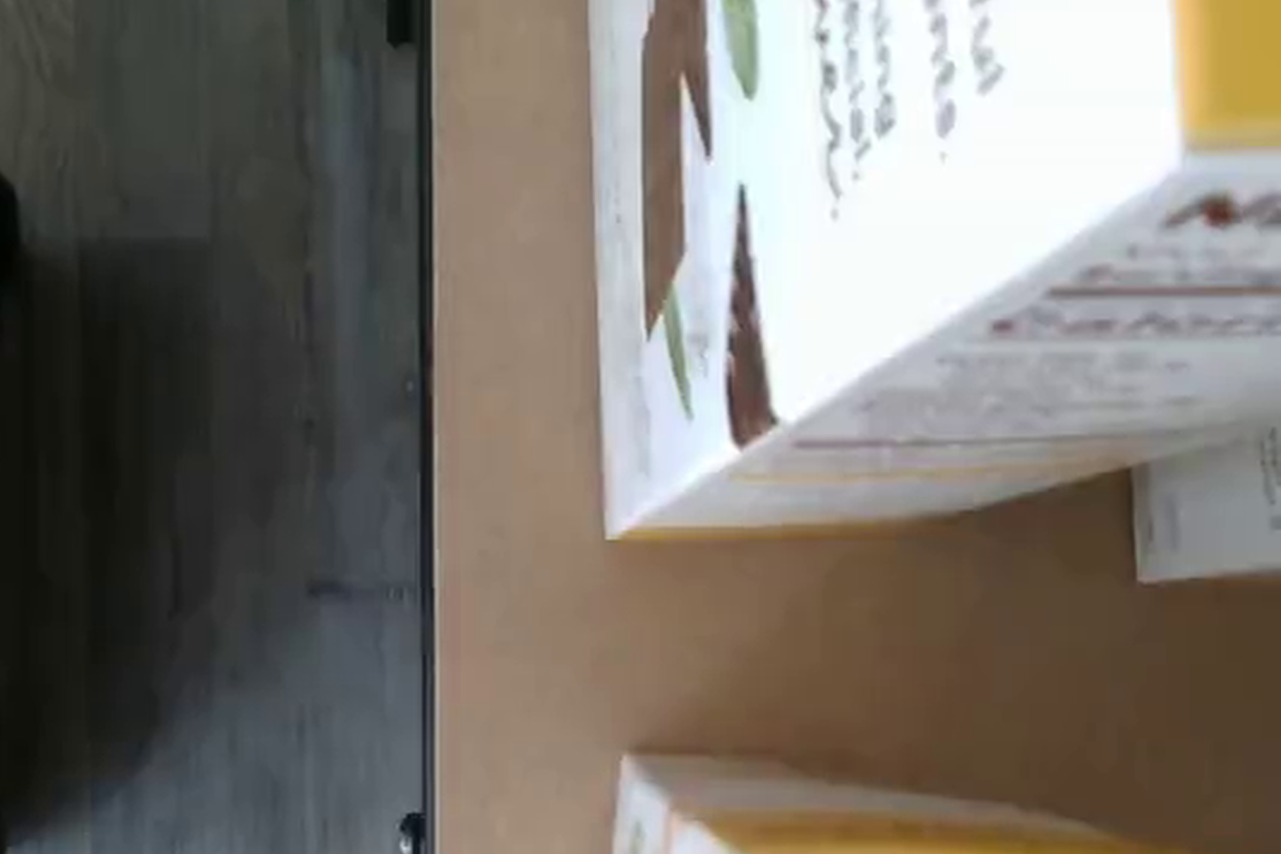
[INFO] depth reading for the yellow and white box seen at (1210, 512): 23.0 cm.
